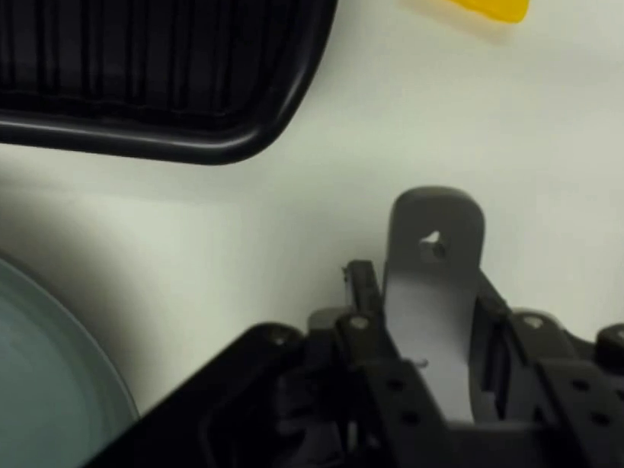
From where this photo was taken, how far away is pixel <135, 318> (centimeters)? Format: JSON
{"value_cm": 27.2}

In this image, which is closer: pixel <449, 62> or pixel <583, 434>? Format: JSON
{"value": "pixel <583, 434>"}

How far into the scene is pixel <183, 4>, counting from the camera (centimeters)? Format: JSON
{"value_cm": 22.3}

